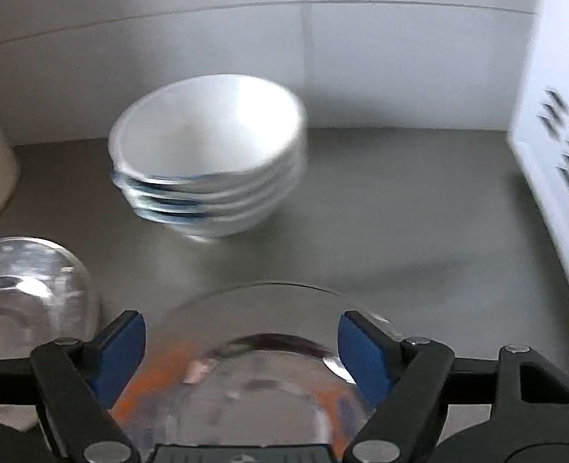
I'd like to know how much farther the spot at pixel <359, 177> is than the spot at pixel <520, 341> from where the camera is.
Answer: Estimated 10 cm.
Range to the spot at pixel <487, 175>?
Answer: About 31 cm from the camera.
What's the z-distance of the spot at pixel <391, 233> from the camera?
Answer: That's 28 cm.
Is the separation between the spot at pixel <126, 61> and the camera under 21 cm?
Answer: no
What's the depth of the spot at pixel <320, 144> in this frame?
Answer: Around 35 cm.
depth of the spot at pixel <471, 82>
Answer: Close to 32 cm.
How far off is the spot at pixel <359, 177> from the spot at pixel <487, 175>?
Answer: About 10 cm apart.
